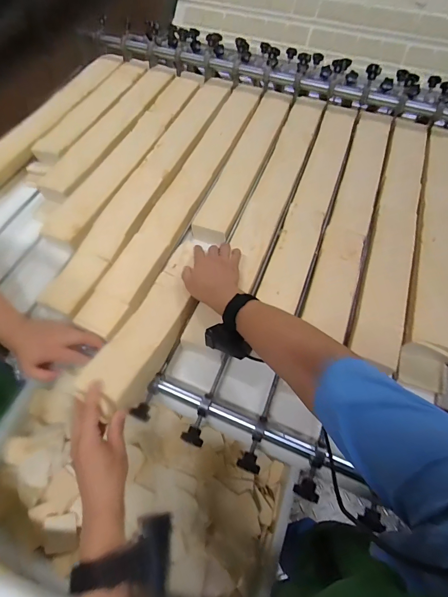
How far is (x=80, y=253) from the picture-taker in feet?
2.090

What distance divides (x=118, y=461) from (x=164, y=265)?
0.353 m

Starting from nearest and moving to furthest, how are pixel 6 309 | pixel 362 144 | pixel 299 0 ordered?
1. pixel 6 309
2. pixel 362 144
3. pixel 299 0

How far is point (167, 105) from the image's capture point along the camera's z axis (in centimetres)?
86.6

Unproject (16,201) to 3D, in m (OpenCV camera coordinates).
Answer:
(-0.518, -0.243, 0.813)

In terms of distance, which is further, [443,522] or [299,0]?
[299,0]

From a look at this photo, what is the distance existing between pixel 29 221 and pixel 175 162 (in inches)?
14.03

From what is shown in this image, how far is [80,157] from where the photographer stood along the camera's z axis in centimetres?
79.0

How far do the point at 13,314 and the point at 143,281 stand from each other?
0.735 feet

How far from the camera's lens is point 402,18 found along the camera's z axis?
112.3 cm

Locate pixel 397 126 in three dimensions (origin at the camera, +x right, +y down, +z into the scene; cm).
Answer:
(45.0, -44.4, 84.0)

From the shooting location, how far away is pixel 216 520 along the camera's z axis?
0.639 metres

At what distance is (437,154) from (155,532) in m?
0.941

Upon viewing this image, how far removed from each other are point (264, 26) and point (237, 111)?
71.3cm

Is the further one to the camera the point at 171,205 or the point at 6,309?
the point at 171,205

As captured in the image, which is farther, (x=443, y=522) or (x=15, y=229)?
(x=15, y=229)

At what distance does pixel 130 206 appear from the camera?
0.707 metres

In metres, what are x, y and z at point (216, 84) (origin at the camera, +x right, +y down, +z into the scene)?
(-0.021, -0.601, 0.913)

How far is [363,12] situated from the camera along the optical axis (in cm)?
117.0

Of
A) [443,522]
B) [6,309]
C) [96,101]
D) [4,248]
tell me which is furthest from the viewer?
[96,101]

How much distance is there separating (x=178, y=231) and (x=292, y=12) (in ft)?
3.756

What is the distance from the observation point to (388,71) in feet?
3.254

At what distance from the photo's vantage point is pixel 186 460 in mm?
684
